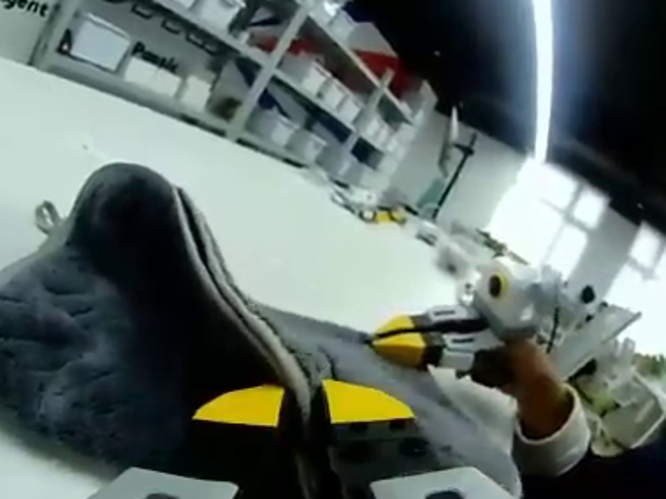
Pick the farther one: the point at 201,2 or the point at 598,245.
point at 598,245
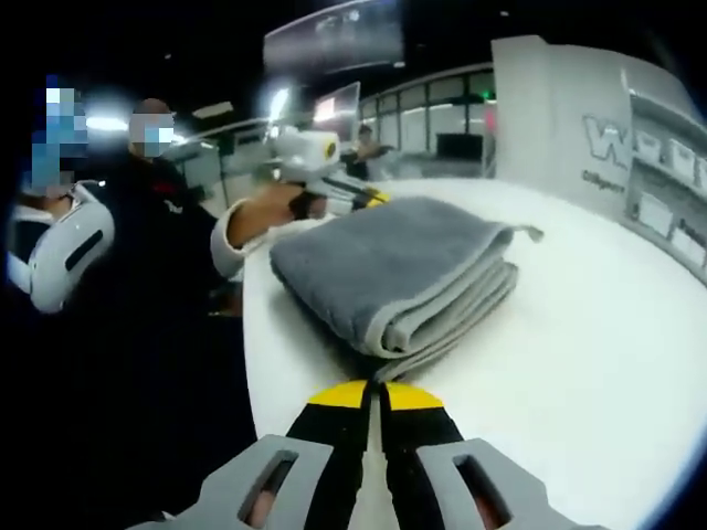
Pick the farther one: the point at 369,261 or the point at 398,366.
point at 369,261
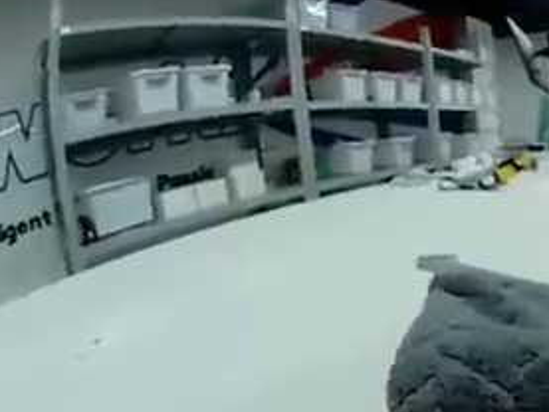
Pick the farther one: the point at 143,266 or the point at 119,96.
point at 119,96
